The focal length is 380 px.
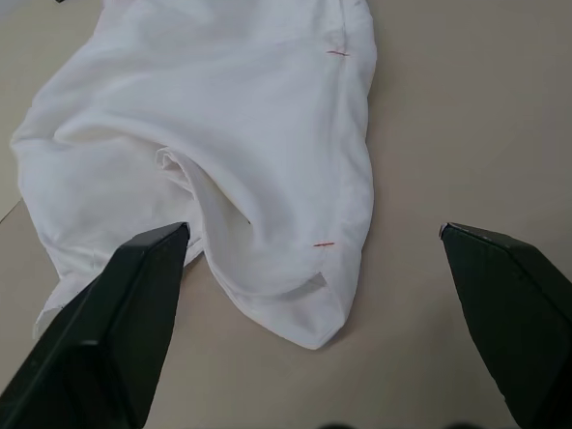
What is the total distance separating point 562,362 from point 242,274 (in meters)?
0.124

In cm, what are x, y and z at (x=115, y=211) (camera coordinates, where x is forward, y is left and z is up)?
(21.0, 9.5, 0.2)

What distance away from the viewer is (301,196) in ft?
0.581

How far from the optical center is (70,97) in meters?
0.249

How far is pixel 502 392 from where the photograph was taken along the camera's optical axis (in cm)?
7.7

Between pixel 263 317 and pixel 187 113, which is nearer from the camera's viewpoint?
pixel 263 317

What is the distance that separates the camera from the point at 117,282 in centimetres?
6.7

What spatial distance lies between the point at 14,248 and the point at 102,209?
89 millimetres

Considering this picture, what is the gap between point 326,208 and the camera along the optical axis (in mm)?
170

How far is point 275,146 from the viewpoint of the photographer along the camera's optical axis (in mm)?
197

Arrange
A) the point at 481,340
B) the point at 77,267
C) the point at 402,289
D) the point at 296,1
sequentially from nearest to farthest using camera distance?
the point at 481,340 → the point at 402,289 → the point at 77,267 → the point at 296,1

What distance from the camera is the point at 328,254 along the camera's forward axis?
0.159m

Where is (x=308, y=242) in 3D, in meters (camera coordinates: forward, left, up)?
(0.164, -0.010, -0.012)

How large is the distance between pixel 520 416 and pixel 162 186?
18.3cm

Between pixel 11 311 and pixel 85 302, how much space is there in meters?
0.201

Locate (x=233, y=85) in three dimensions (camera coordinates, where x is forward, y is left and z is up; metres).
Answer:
(0.228, 0.032, 0.078)

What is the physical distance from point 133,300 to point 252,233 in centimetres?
11.0

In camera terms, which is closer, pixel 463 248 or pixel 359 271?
pixel 463 248

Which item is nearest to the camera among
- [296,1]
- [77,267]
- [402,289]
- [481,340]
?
[481,340]

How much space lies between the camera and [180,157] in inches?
7.40

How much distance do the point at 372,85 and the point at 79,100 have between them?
0.620 feet

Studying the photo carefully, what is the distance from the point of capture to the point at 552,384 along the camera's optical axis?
6.4cm

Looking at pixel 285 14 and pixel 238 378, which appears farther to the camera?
pixel 285 14
